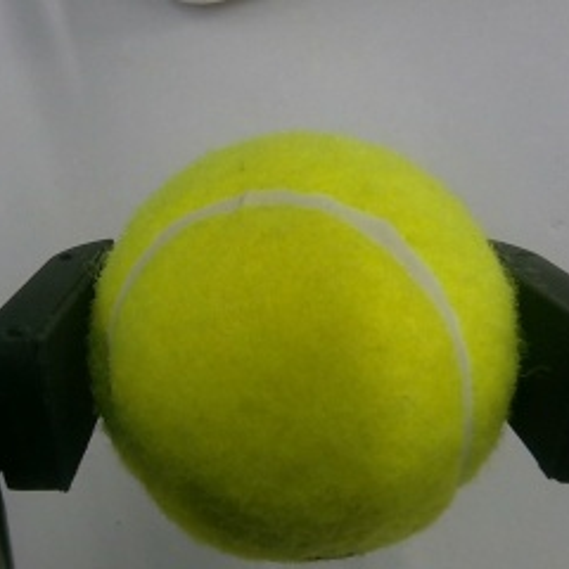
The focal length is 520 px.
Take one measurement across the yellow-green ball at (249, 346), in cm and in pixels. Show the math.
Real size ≈ 6.5 cm
Edges: (91, 346), (515, 346)
Size in pixels = 515 - 91 = 424 px
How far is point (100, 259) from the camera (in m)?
0.095
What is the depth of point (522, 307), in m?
0.087
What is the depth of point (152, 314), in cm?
7.1
